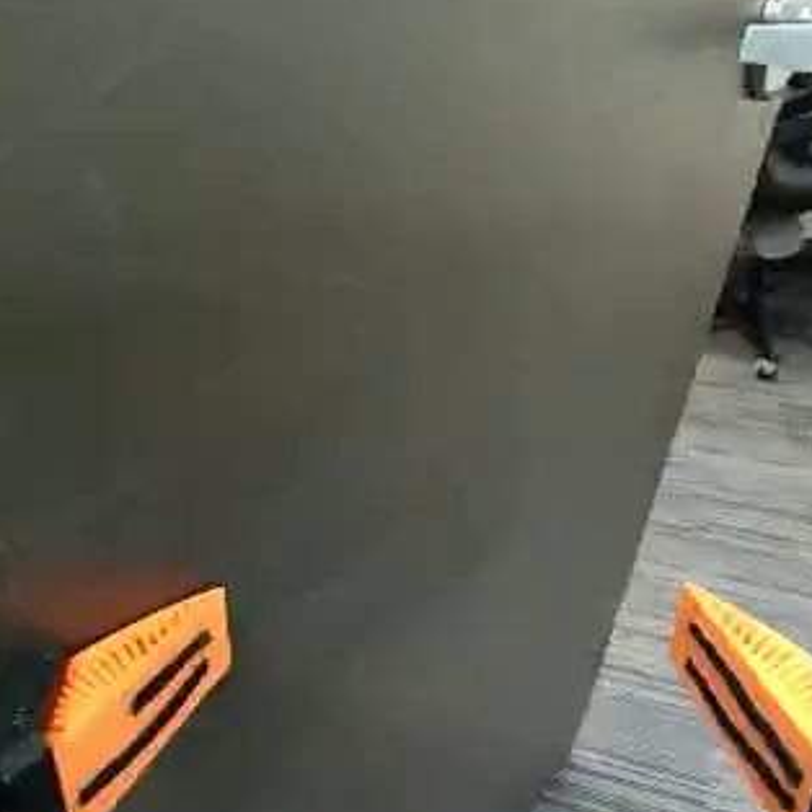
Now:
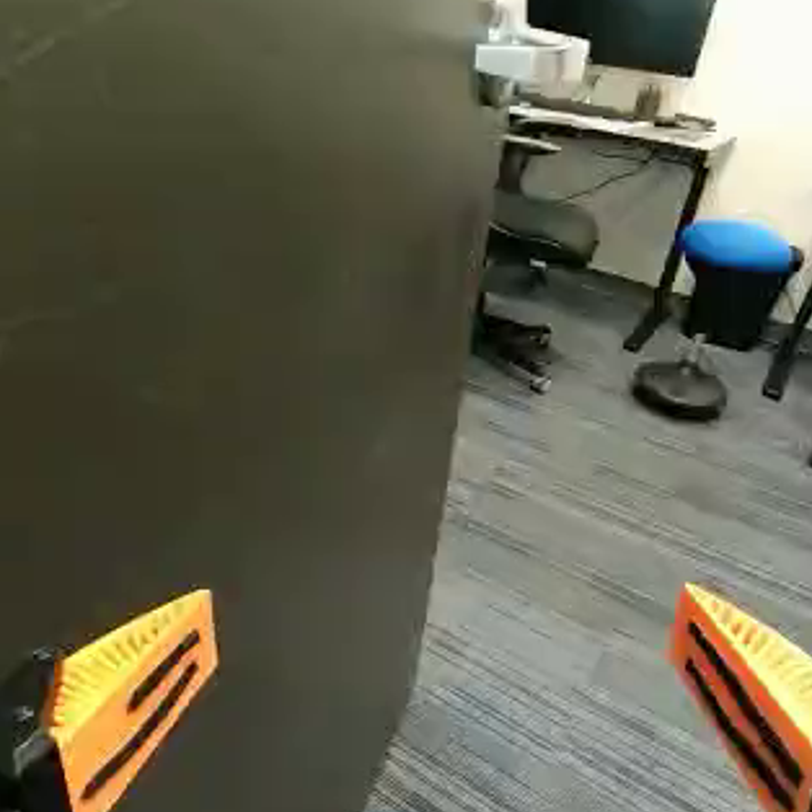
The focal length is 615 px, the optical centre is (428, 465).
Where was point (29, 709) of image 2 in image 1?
on the gripper
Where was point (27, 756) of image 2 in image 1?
on the gripper
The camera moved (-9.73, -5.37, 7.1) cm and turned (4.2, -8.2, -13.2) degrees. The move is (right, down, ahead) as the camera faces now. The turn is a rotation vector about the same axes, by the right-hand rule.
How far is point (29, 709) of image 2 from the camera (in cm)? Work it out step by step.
In image 1: it moves with the camera, so can't triangulate
Depth by eye ≈ 12.7 cm
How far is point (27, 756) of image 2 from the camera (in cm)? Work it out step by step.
In image 1: it moves with the camera, so can't triangulate
Depth by eye ≈ 11.3 cm
